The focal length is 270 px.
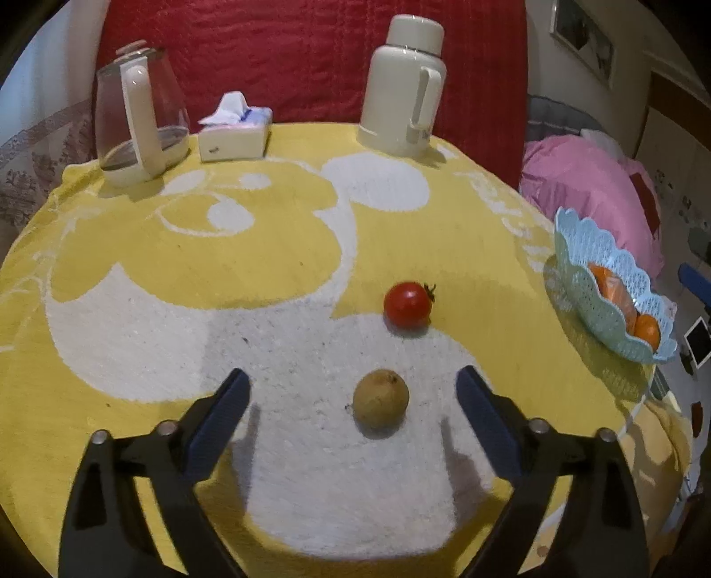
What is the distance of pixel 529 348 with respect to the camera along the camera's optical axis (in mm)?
174

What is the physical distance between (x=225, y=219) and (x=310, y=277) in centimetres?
10.7

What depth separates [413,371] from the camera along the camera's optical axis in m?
0.153

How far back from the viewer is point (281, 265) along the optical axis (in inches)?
7.79

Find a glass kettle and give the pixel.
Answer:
(137, 120)

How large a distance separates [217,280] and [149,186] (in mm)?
224

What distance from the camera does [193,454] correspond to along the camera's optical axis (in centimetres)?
6.0

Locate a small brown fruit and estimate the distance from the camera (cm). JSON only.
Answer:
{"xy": [381, 397], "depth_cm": 11.7}

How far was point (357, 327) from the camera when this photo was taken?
17.0 cm

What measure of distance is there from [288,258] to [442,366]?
13.5 cm

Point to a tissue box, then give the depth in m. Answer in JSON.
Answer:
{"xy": [235, 133], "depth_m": 0.294}

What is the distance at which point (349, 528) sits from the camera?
9.0 centimetres

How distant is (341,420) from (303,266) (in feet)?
0.378

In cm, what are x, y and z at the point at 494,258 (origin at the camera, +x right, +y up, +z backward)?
(14.0, 3.5, -24.3)

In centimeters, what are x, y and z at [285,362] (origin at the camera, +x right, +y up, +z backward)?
(-3.8, -3.9, -14.8)

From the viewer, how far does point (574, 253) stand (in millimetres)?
259

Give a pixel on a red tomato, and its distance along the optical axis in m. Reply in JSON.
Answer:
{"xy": [408, 304], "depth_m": 0.160}

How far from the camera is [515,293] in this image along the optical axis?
0.697ft

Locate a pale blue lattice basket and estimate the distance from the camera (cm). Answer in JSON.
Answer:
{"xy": [577, 249], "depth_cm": 25.9}

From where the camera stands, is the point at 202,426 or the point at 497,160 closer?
the point at 202,426

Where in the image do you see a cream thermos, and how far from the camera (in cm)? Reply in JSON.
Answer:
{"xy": [404, 88], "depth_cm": 31.4}

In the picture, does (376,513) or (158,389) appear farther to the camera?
(158,389)

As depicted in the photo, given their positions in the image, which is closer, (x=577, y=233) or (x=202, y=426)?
(x=202, y=426)
